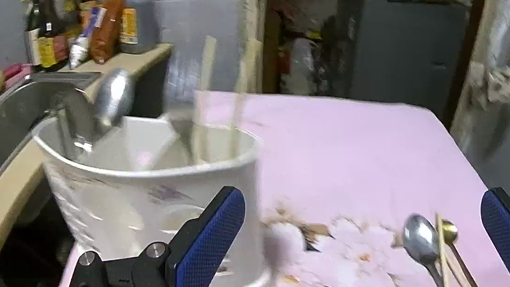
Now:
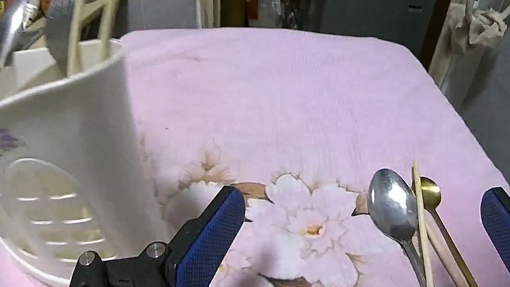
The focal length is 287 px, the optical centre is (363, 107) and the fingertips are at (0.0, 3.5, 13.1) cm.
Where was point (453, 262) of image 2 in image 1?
[466, 280]
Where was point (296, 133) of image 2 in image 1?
[347, 187]
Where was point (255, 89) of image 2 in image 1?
[311, 151]
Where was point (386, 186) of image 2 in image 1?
[416, 226]
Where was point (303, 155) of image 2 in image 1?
[353, 204]
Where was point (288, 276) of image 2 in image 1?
out of view
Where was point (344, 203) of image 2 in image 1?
[385, 239]
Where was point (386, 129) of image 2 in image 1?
[417, 184]
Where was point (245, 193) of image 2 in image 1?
[312, 231]
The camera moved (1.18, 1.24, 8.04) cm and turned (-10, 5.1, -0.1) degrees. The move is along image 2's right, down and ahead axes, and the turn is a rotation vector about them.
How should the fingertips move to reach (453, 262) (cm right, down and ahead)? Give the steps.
Match in image 1: (466, 280)
Lens distortion: too large to triangulate
Depth by eye ~ 16.9 cm
Right of the camera ~ 6.2 cm
Down from the camera ~ 10.6 cm
Offset = (right, down, depth) - fingertips = (6.2, 10.6, 16.9) - (0.0, 3.5, 13.1) = (6.2, 7.1, 3.8) cm
Between the fingers? no
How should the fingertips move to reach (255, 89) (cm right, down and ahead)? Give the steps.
Match in image 1: (311, 151)
Lens distortion: too large to triangulate
Depth by eye ~ 27.9 cm
Right of the camera ~ -11.0 cm
Down from the camera ~ -1.9 cm
Offset = (right, down, depth) - fingertips = (-11.0, -1.9, 27.9) - (0.0, 3.5, 13.1) = (-11.0, -5.4, 14.8) cm
Between the fingers? no
